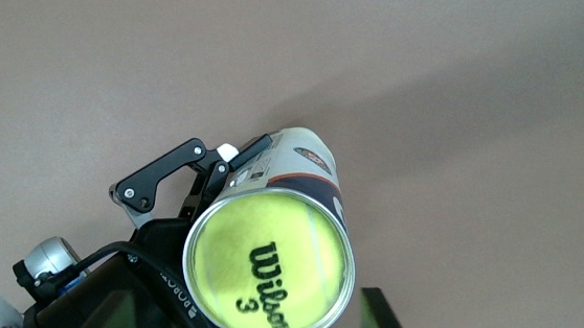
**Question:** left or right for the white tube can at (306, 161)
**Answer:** Right

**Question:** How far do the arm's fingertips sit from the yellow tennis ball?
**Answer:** 1.6 centimetres

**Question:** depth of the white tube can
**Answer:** 20.8 centimetres

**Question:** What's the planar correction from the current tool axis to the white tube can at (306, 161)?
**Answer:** 2.7 centimetres to the right; 4.9 centimetres up

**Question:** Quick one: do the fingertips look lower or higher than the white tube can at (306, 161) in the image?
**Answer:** Lower

